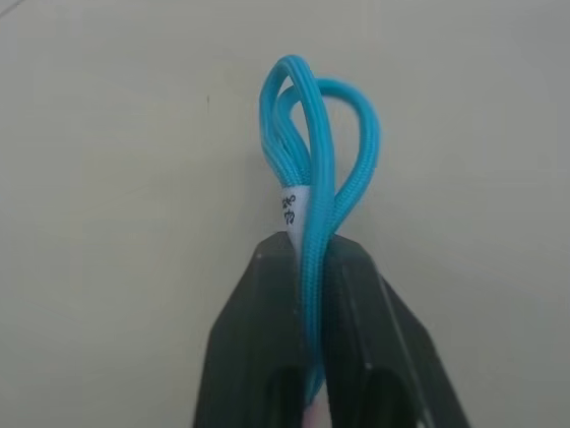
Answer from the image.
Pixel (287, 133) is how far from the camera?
Roughly 10.0 cm
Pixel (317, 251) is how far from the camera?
Roughly 8.0 cm
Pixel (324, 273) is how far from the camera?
Roughly 7.8 cm
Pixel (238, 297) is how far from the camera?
Roughly 6.8 cm
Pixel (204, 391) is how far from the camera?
Roughly 6.0 cm
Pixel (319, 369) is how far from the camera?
Roughly 7.6 cm
